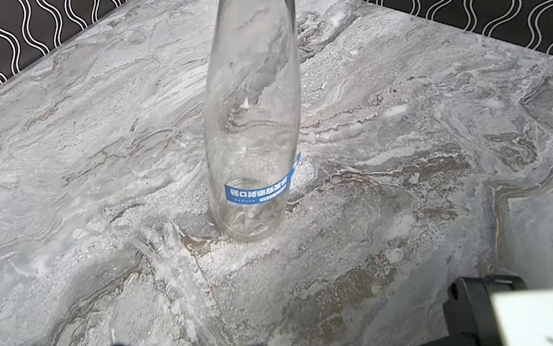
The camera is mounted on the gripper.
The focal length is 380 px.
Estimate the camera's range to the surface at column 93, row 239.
around 14.2 in

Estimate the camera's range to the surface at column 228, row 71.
around 9.6 in

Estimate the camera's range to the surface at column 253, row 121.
around 10.5 in

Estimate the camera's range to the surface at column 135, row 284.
around 13.4 in

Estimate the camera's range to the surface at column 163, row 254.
around 14.2 in

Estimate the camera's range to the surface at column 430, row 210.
around 16.6 in

